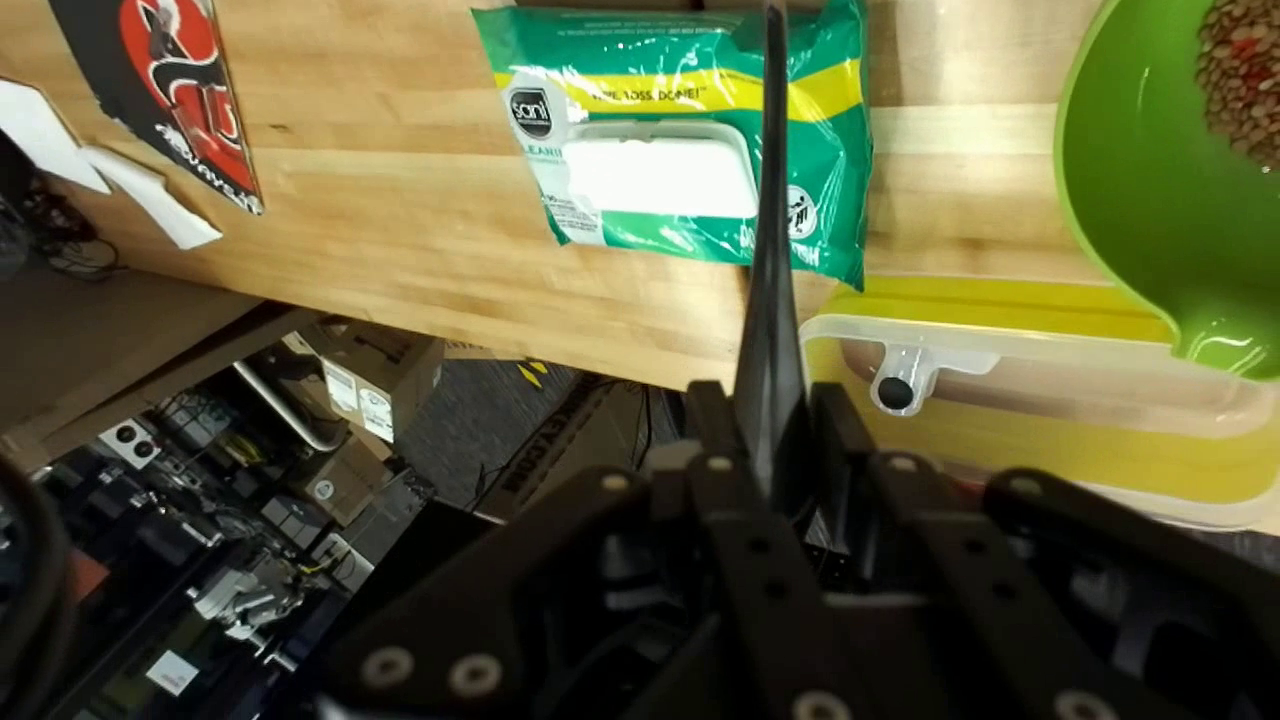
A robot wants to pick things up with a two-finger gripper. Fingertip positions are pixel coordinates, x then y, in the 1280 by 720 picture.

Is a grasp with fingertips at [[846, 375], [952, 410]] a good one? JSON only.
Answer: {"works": true}

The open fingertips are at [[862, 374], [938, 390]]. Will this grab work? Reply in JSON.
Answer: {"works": true}

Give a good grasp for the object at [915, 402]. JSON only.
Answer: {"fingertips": [[840, 368], [963, 401]]}

